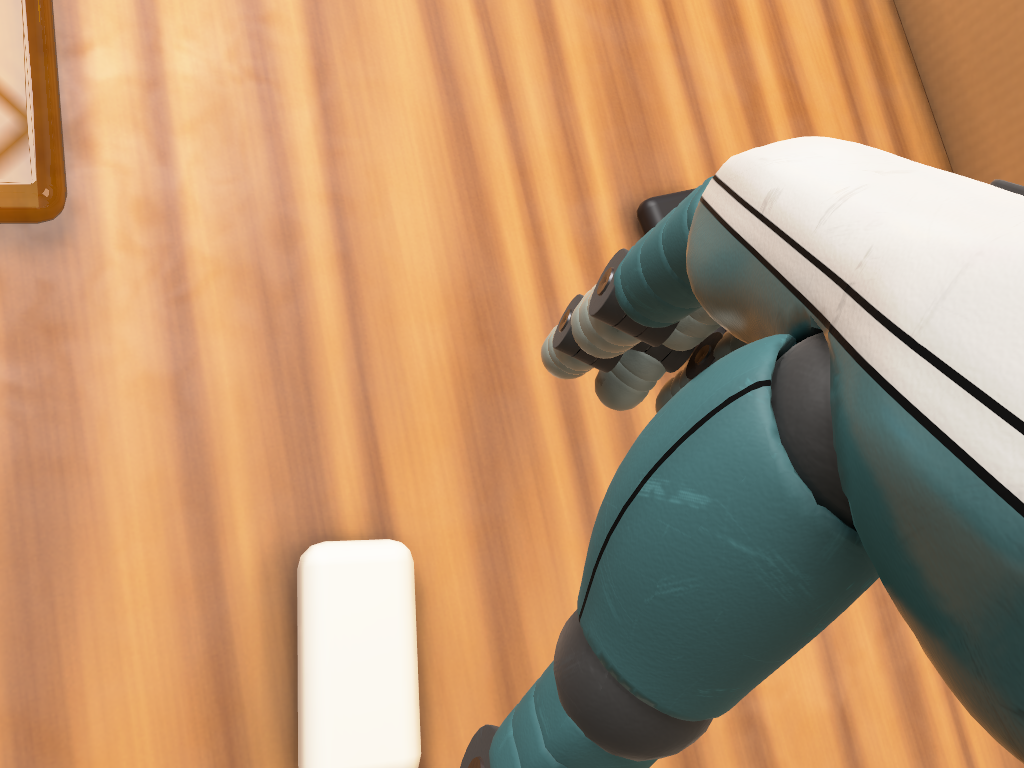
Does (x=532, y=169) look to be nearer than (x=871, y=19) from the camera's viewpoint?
Yes

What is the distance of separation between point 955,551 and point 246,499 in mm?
389

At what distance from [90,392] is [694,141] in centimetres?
40.9

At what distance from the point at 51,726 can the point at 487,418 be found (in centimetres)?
24.7

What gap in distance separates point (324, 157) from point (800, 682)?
410 mm

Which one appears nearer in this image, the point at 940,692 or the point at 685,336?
the point at 685,336

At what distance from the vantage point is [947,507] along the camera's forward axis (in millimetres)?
64

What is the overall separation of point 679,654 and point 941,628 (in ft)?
0.113

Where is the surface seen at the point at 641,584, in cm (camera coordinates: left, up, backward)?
(-1.5, -2.3, -9.7)

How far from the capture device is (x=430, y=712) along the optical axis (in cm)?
42.1

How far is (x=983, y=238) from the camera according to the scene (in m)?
0.073

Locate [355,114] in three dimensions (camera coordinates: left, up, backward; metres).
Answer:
(0.090, 0.155, -0.493)

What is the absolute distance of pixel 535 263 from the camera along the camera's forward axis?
512mm

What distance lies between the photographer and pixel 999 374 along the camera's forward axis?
0.064 metres

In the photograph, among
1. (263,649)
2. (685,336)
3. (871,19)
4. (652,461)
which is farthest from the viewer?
(871,19)

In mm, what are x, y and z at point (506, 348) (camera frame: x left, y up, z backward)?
(3, 20, -490)

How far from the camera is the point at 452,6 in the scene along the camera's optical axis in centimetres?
53.9

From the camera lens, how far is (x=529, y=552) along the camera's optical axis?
0.462 m

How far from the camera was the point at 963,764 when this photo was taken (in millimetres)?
534

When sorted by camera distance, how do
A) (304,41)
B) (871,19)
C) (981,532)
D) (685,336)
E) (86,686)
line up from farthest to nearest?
(871,19), (304,41), (86,686), (685,336), (981,532)

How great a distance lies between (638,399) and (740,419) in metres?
0.132

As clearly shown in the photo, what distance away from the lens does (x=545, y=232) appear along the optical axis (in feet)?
1.708

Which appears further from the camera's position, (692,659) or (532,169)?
(532,169)
